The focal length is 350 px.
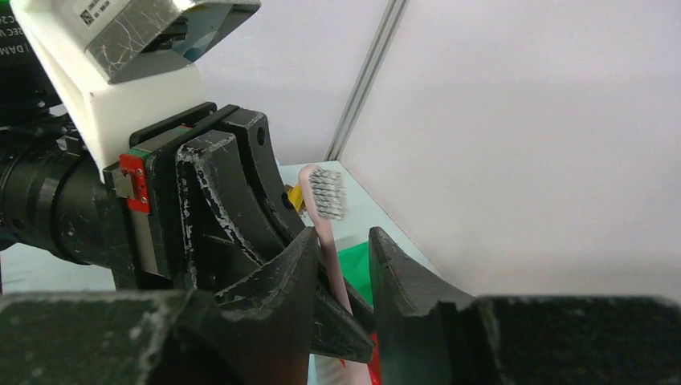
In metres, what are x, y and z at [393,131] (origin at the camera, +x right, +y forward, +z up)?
(0.122, 0.844, 0.154)

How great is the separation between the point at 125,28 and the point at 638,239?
2.221 feet

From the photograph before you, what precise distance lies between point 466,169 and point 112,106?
27.29 inches

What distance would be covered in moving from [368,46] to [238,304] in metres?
0.853

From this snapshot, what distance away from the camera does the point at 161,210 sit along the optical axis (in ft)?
0.361

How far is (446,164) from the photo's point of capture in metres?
0.748

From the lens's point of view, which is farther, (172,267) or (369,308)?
(369,308)

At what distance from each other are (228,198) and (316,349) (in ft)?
0.282

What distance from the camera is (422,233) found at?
0.818 metres

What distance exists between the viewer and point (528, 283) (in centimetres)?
64.9

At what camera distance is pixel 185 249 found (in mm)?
126

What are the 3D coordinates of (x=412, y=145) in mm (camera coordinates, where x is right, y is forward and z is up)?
(162, 809, 114)

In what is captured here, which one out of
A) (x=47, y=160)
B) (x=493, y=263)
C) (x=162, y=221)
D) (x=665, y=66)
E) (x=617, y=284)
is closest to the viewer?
(x=162, y=221)

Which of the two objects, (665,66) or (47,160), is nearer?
(47,160)

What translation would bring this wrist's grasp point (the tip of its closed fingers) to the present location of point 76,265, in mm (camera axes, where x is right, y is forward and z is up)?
(-380, 338, -84)

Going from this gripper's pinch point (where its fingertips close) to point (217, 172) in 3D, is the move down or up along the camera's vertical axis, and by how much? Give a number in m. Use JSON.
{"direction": "up", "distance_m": 0.024}

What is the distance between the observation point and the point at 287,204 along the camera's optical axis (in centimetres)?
16.1

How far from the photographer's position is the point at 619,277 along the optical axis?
54.4 centimetres

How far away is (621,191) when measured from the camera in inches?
20.86

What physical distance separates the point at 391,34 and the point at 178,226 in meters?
0.807

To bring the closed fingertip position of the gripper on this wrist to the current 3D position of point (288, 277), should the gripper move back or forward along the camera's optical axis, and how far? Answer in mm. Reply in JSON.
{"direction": "back", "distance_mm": 60}

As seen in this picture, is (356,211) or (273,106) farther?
(356,211)

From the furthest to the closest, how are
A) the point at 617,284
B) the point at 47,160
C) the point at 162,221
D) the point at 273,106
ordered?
the point at 273,106 > the point at 617,284 > the point at 47,160 > the point at 162,221

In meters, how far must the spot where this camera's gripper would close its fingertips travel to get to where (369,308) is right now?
0.045

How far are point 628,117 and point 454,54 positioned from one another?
1.063 ft

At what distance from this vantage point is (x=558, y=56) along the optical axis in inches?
22.37

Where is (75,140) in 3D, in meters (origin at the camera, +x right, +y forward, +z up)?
(-0.110, 0.141, 0.022)
